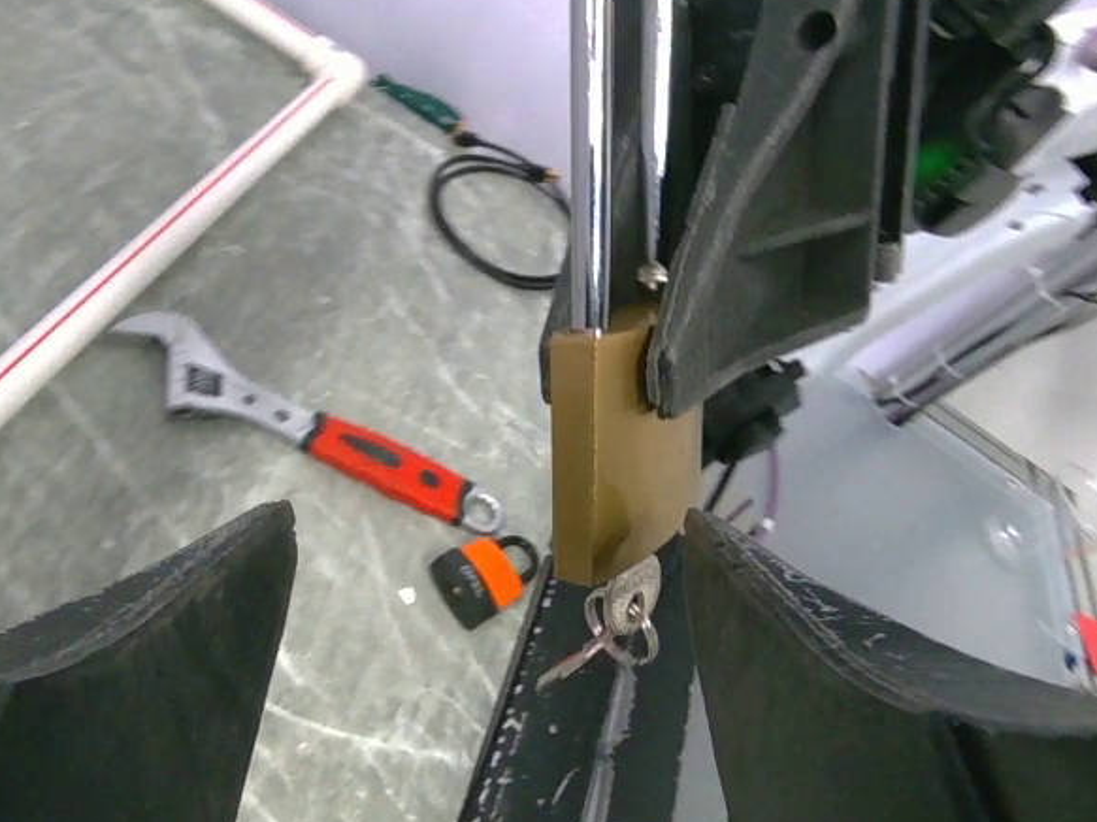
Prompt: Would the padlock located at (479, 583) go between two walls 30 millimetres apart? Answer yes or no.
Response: No

